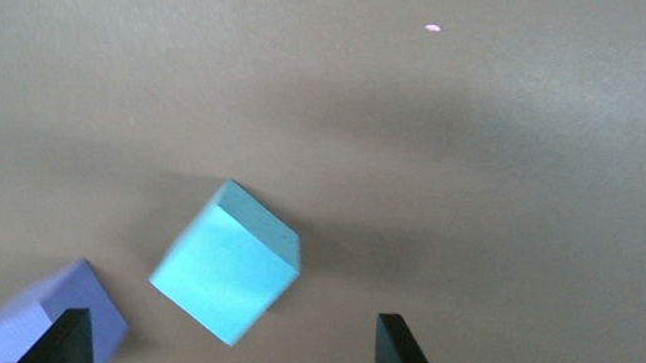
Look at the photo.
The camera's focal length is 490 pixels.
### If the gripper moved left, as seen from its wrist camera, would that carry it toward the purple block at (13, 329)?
Yes

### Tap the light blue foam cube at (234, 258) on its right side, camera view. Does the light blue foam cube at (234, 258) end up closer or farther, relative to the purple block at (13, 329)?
Closer

